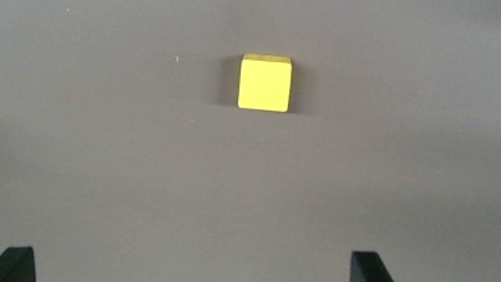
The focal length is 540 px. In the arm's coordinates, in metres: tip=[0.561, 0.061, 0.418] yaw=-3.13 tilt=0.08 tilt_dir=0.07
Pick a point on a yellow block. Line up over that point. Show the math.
Yellow block: at (265, 75)
Where the gripper would land: (249, 84)
Offset right in the image ≈ 0.015 m
Offset up in the image ≈ 0.009 m
Image right, in the arm's axes = (cos(yaw), sin(yaw)) = (cos(-3.13), sin(-3.13)) = (-1.000, -0.012)
Image up, in the arm's axes = (-sin(yaw), cos(yaw)) = (0.012, -1.000)
Move = offset right * image right + offset up * image up = 0.015 * (-1.000, -0.012) + 0.009 * (0.012, -1.000) = (-0.015, -0.009) m
Target = tip + move = (0.561, 0.061) + (-0.015, -0.009) = (0.546, 0.052) m
Length of the move = sqrt((-0.015)^2 + (-0.009)^2) = 0.017 m
Lined up already (within 0.02 m)? 0.017 < 0.02, so yes
